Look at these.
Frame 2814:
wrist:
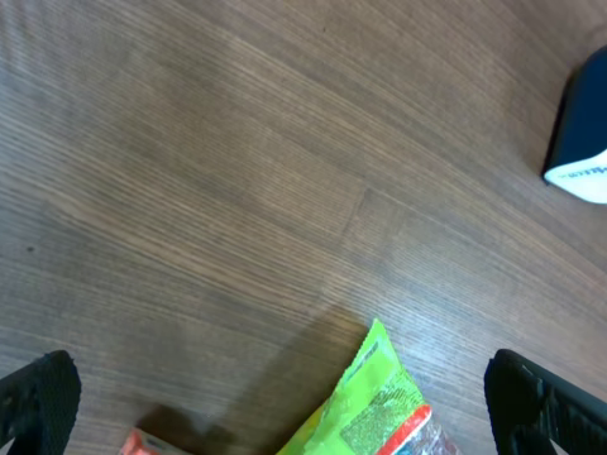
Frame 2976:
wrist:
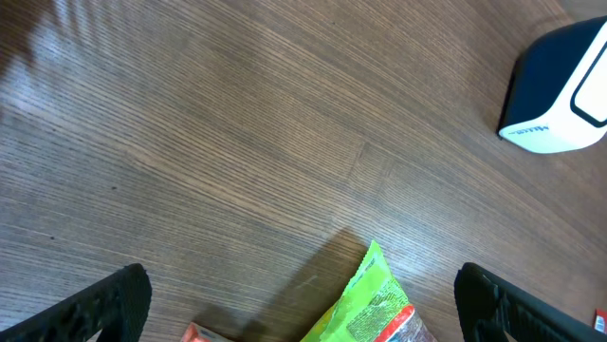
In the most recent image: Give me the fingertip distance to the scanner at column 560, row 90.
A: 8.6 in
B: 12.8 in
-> B
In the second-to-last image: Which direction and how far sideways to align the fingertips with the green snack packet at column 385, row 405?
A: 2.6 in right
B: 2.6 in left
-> A
